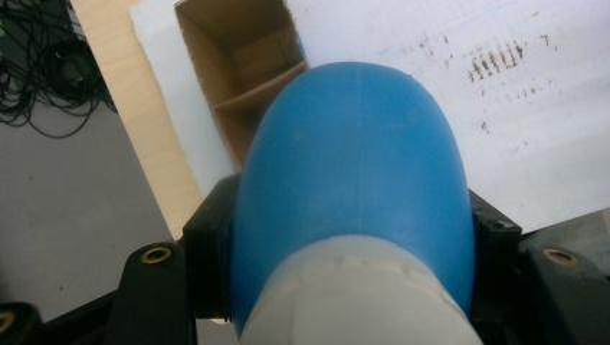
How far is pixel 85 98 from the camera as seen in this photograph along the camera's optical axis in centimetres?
115.4

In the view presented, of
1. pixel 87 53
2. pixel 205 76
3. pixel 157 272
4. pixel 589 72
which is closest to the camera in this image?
pixel 157 272

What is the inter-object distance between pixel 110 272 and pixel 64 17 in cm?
97.4

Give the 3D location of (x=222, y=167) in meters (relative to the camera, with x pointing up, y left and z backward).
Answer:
(0.008, 0.126, -0.473)

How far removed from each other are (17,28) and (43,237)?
81.0 cm

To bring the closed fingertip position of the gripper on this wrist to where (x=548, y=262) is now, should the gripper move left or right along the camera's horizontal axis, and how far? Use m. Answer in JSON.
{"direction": "right", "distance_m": 0.040}

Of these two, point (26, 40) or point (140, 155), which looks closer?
point (140, 155)

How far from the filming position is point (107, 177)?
121.1 cm

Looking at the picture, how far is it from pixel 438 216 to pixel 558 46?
0.478 metres

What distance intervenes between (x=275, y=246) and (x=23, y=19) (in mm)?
1570

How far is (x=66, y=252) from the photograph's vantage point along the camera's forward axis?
4.178ft

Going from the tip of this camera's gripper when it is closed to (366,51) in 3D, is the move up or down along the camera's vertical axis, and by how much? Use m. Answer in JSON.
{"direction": "up", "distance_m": 0.173}

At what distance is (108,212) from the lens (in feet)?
4.025

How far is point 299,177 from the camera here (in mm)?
67

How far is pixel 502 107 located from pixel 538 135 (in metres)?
0.062

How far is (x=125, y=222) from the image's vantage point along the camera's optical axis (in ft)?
4.009

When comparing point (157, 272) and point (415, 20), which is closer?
point (157, 272)

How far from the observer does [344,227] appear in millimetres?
62

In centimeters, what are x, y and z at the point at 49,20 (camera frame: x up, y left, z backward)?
(54.7, 91.9, -111.5)

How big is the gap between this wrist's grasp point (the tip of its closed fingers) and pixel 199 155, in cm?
40.2

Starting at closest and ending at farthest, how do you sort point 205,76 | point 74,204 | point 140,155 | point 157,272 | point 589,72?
1. point 157,272
2. point 205,76
3. point 589,72
4. point 140,155
5. point 74,204

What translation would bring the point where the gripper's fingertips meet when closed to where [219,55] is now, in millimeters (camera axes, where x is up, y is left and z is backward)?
(152, 115, -268)

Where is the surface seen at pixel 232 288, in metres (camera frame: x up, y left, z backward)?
(-0.027, 0.017, -0.073)

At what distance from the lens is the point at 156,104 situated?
1.579 feet

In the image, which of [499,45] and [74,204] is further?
[74,204]

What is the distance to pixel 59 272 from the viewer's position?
1.289 meters

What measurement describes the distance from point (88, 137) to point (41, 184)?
0.298m
